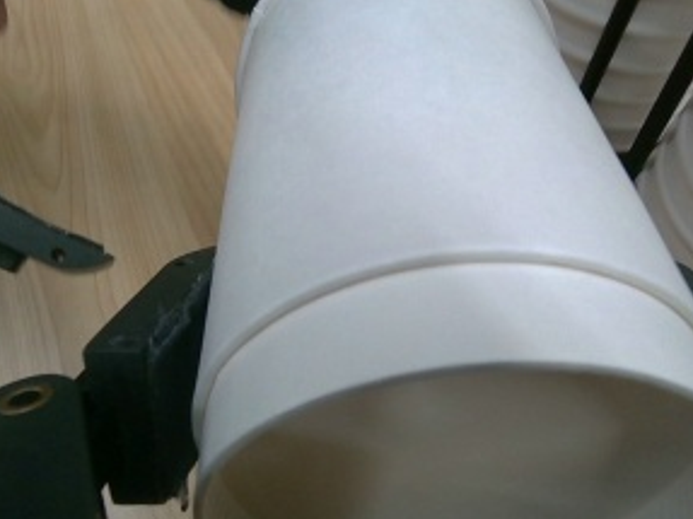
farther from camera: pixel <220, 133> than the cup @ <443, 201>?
yes

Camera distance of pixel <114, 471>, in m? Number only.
0.069

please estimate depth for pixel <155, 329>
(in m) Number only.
0.070

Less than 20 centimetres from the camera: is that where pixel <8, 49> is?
no

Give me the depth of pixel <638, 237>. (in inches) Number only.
2.4

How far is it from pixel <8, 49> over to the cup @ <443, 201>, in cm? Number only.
34.1

